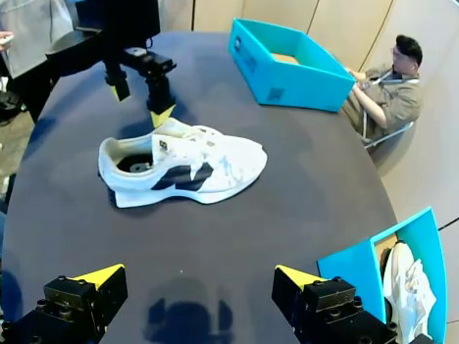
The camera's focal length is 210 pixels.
Question: Figure out whether the blue box at (316, 82) or the insole at (134, 164) is nearer the camera.
Answer: The insole

Question: Not the length, the width: how wide is the white shoe at (204, 166)?
Answer: ~0.12 m

